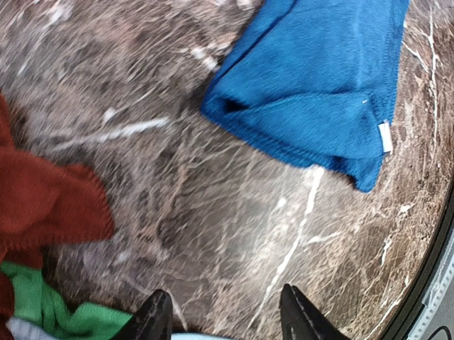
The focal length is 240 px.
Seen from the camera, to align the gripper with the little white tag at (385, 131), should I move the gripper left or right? right
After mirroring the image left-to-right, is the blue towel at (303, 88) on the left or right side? left
